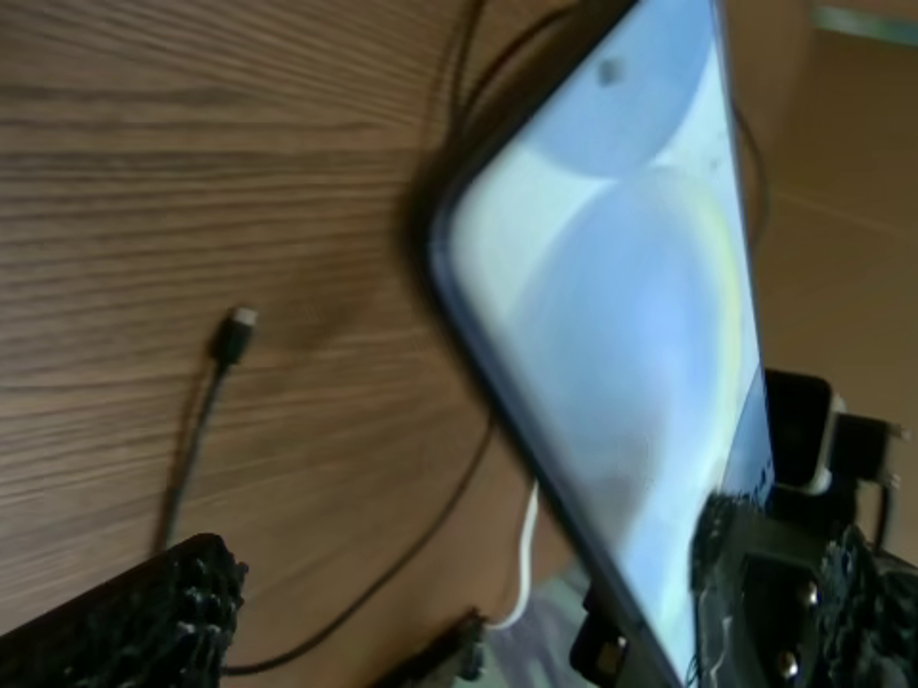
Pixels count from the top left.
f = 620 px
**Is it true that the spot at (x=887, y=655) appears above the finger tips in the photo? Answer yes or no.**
No.

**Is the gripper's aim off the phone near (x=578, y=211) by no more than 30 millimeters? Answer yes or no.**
No.

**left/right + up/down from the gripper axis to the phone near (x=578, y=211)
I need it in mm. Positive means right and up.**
8, 48

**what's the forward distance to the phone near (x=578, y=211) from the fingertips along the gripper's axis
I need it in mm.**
27

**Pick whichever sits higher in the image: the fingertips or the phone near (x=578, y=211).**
The phone near (x=578, y=211).

